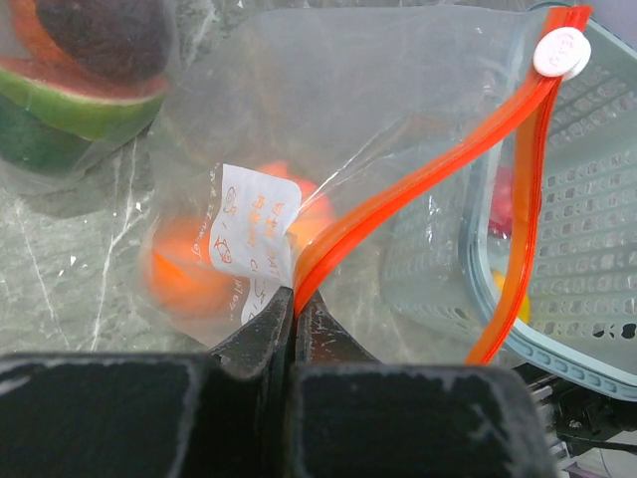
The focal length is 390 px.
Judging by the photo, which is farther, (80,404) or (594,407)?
(594,407)

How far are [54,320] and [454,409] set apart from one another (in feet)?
1.142

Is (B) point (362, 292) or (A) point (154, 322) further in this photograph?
(B) point (362, 292)

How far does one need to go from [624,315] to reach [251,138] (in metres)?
0.383

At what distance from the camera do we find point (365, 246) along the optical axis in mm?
406

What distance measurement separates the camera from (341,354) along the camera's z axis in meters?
0.082

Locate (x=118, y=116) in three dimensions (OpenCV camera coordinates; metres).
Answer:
(-0.144, -0.091, 0.281)

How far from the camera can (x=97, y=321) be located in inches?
12.26

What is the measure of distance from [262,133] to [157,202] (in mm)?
121

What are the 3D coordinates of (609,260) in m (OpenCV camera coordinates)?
(0.298, 0.019, 0.393)

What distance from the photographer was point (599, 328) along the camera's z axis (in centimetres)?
36.2

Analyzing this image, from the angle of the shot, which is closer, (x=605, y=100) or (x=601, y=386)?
(x=601, y=386)

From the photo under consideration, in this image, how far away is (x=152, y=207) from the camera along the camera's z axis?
0.341m

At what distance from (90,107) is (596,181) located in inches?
19.40

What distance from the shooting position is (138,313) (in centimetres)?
32.3

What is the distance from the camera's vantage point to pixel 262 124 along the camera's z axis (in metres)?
0.389

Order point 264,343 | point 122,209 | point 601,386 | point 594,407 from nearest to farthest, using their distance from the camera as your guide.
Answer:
point 264,343
point 601,386
point 122,209
point 594,407

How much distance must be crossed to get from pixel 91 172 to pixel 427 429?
0.368 metres

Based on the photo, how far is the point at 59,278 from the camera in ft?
1.010

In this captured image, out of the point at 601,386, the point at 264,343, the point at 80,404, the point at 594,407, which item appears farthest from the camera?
the point at 594,407

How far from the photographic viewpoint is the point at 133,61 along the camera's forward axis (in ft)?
0.898

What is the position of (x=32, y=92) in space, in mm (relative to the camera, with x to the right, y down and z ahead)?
(-178, -94, 241)
